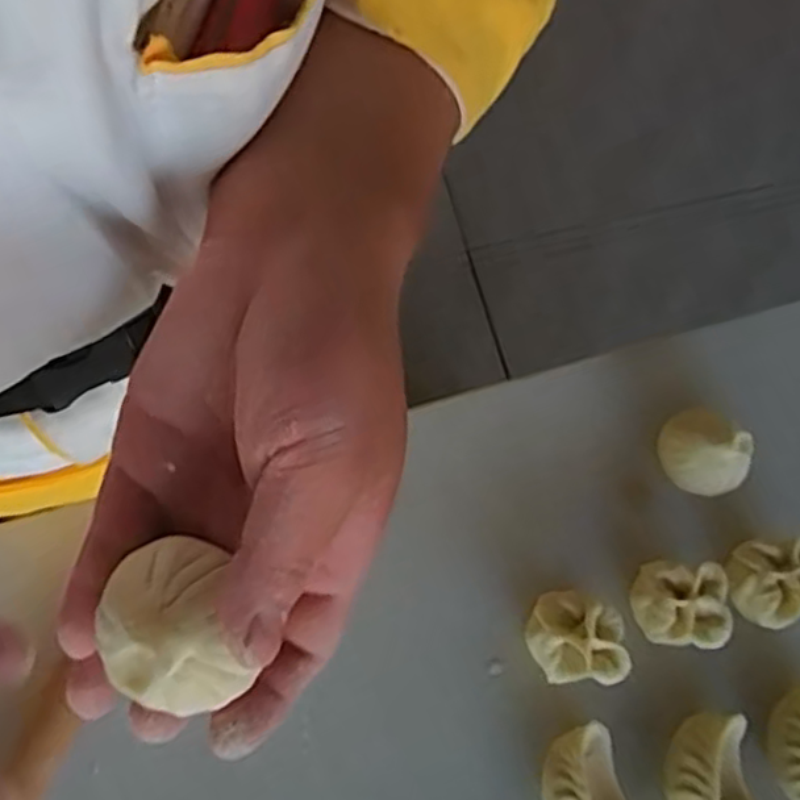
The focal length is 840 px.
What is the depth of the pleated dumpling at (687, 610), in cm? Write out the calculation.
Endpoints: (630, 605), (729, 605)
Real span ≈ 5.3 cm
Apparent span = 729 − 630 = 99 px
Distance from the camera = focal length × real span ÷ apparent span = 840 × 5.3 ÷ 99 = 45.0 cm
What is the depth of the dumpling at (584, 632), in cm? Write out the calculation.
Endpoints: (524, 637), (624, 637)
Real span ≈ 5.3 cm
Apparent span = 624 − 524 = 100 px
Distance from the camera = focal length × real span ÷ apparent span = 840 × 5.3 ÷ 100 = 44.5 cm
